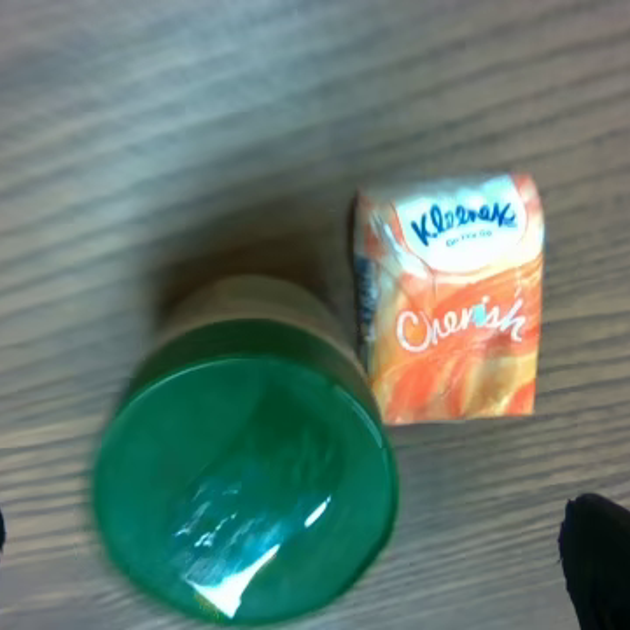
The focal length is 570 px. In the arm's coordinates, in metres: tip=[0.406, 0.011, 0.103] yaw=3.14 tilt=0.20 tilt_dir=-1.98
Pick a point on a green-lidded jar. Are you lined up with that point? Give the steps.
Green-lidded jar: at (245, 487)
Going straight down, the gripper lands at: (283, 459)
Gap right in the picture ≈ -0.008 m
Gap up in the picture ≈ -0.006 m
Picture right, in the arm's axes = (cos(yaw), sin(yaw)) = (cos(3.14), sin(3.14)) = (-1.000, 0.002)
Picture up, in the arm's axes = (-sin(yaw), cos(yaw)) = (-0.002, -1.000)
Move = gap right * picture right + gap up * picture up = -0.008 * (-1.000, 0.002) + (-0.006) * (-0.002, -1.000) = (0.008, 0.006) m
Target = tip + move = (0.406, 0.011) + (0.008, 0.006) = (0.414, 0.017) m
Length of the move = sqrt(0.008^2 + 0.006^2) = 0.010 m
Lined up (within 0.02 m)? 0.010 < 0.02, so yes
